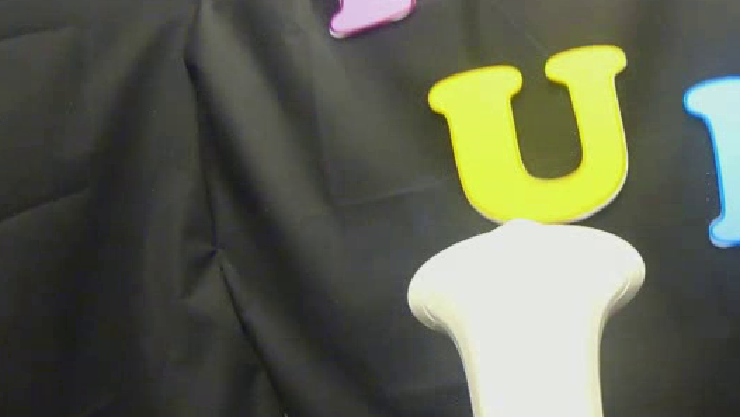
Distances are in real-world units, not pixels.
Query: Distance, point 170,184 to point 486,145?
Result: 576mm.
Query: how far away is point 486,145 from the camera in this shot
Result: 721mm.
Query: At what distance from the camera does point 705,181 appear?
Result: 574mm.
Query: Need depth of point 170,184 from the camera.
Result: 808mm.
Query: Looking at this photo, what's the depth of point 669,221?
Result: 611mm.
